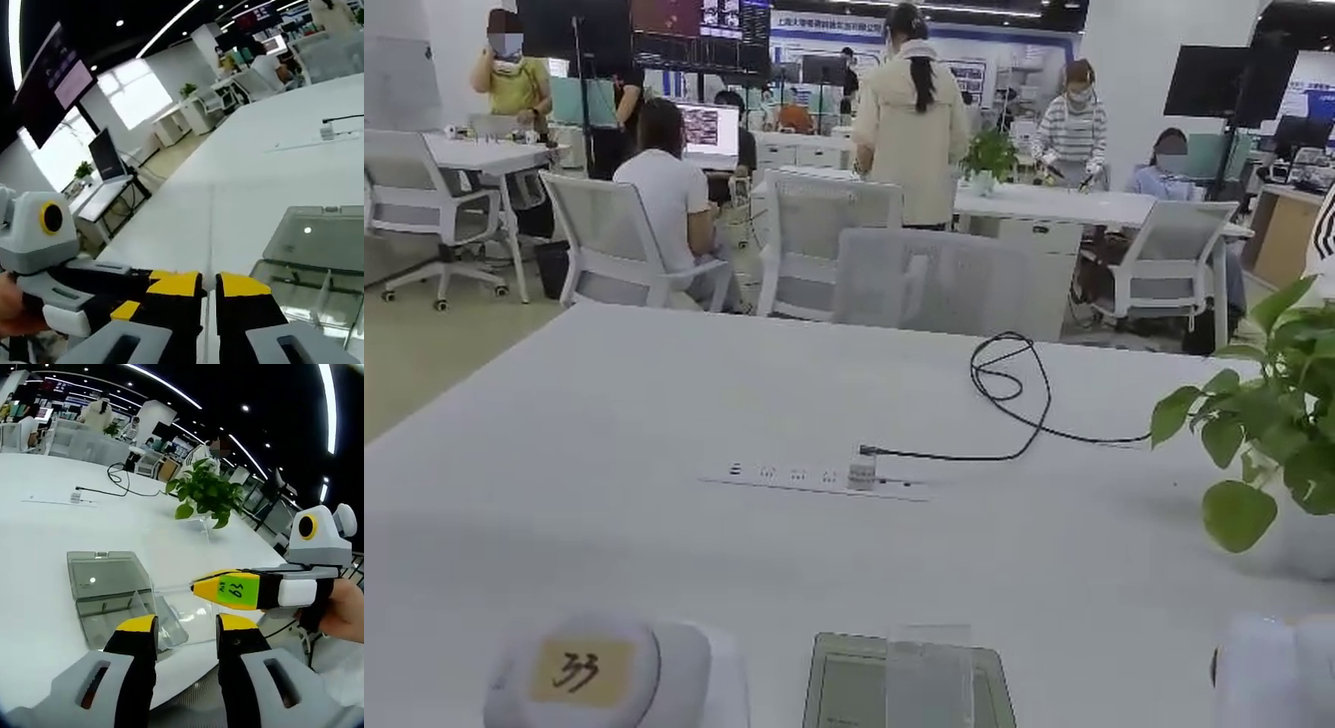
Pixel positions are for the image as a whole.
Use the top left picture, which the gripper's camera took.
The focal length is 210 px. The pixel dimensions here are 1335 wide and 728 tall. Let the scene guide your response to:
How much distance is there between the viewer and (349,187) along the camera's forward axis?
0.302 metres

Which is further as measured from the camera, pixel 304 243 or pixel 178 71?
pixel 178 71

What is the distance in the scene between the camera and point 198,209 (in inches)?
22.91

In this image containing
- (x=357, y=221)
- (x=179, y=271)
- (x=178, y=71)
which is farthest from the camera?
(x=178, y=71)

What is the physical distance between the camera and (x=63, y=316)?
9.2 cm

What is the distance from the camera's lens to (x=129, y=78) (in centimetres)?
521.2

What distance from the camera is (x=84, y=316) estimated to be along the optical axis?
0.314 ft

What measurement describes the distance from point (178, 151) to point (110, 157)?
3446 mm

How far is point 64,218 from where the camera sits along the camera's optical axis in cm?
16.5

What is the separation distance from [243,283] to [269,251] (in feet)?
0.753

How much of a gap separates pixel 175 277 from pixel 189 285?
0.011 meters

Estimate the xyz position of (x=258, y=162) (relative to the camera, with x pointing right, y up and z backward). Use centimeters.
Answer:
(22.5, 5.9, -58.8)

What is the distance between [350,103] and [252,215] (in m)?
0.540

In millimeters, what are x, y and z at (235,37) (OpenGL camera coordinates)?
(887, 2640, -3053)

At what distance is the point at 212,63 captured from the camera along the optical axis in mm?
5354

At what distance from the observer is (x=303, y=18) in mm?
3733

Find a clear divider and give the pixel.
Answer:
(324, 291)

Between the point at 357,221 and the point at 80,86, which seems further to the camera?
the point at 80,86
